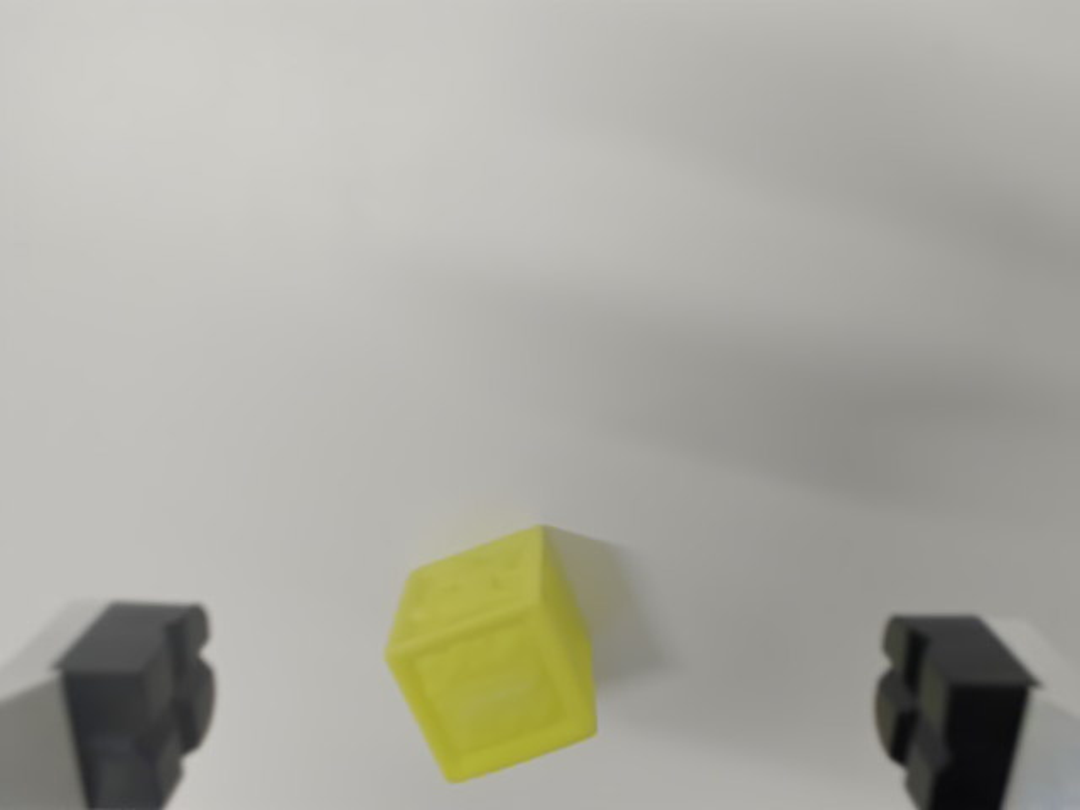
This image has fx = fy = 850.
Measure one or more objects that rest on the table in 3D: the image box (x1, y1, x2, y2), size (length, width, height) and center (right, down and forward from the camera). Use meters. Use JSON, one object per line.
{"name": "yellow cube", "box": [386, 526, 596, 781], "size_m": [0.059, 0.058, 0.052], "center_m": [-0.014, 0.084, 0.303]}

